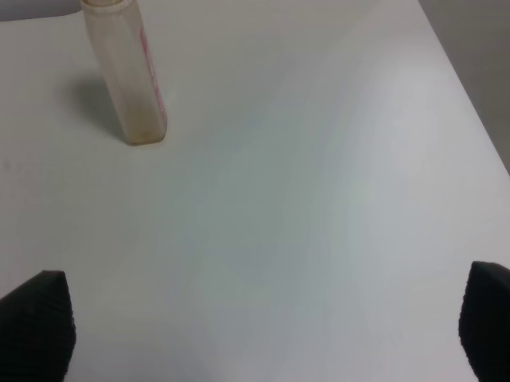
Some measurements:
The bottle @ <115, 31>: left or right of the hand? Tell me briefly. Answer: Pretty sure it's left.
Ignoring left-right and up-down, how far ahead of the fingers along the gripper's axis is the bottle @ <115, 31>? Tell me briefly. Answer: 11.2 inches from the fingertips.
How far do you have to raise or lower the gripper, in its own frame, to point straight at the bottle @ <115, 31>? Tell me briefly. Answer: Should be 1.9 inches up.
